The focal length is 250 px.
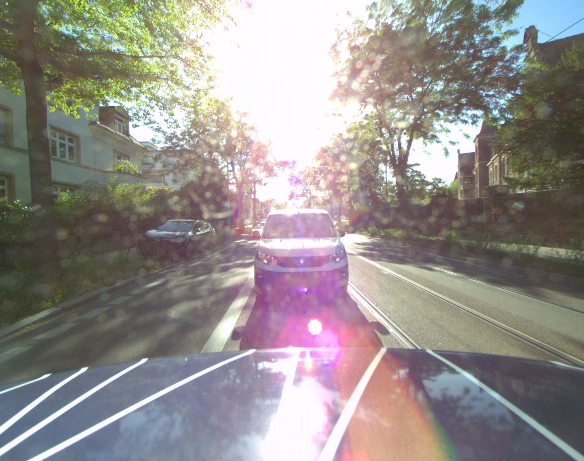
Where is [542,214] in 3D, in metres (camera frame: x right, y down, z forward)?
(10.17, -0.67, 10.07)

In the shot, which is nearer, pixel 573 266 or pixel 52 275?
pixel 52 275

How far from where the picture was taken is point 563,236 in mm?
9335

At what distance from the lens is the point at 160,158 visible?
16602 millimetres

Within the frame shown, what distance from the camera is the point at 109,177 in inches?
739

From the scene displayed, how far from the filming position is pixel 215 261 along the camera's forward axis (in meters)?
10.7

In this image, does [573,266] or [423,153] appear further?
[423,153]

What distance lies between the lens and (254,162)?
1439 inches

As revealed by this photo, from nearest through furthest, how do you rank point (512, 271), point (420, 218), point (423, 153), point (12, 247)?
point (512, 271)
point (12, 247)
point (423, 153)
point (420, 218)

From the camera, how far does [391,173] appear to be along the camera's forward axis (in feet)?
50.8

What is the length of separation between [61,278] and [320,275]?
5936 mm

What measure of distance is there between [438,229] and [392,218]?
311 inches

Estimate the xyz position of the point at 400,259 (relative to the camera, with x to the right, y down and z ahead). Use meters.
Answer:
(4.30, 1.13, 10.01)

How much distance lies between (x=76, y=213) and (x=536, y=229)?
19.1 metres

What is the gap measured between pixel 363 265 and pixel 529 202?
830cm

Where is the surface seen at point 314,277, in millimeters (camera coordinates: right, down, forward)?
(377, 781, 4246)

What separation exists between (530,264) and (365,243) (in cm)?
855

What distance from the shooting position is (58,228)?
485 inches

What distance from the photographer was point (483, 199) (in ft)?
42.7

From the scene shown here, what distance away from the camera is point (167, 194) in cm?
2255

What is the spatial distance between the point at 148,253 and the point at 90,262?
2946 mm

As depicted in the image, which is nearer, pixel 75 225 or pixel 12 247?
pixel 12 247

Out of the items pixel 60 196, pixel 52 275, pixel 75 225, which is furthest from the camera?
pixel 60 196
